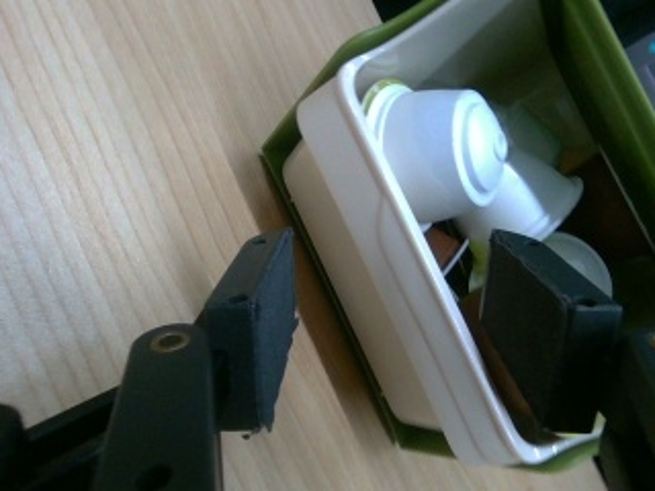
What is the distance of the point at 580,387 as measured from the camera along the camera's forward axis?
7.2 centimetres

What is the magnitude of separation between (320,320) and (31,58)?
12.6cm

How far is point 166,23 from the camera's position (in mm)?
177

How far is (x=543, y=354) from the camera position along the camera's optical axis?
0.248ft

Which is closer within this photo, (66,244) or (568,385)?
(568,385)

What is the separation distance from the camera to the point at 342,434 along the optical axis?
164 millimetres

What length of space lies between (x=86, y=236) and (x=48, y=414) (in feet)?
0.144

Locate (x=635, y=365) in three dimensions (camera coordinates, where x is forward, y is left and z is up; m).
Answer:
(0.062, -0.044, -0.017)

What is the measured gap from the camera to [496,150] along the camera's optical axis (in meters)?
0.137

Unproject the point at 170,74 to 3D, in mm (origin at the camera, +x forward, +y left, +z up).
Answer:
(167, 58, 64)

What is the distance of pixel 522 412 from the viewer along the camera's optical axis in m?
0.107

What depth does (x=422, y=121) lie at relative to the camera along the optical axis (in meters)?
0.135

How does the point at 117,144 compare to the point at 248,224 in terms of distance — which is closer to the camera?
the point at 117,144

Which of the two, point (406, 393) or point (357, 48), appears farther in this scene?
point (406, 393)

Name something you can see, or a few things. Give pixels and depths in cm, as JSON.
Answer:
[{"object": "white cup", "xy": [445, 148], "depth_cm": 13.1}, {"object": "white insert", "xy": [363, 254], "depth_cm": 13.8}, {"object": "green box", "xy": [619, 144], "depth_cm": 13.9}]

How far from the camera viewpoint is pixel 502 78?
0.184 metres

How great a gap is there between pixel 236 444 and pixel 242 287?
71 millimetres

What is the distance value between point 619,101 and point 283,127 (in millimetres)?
112
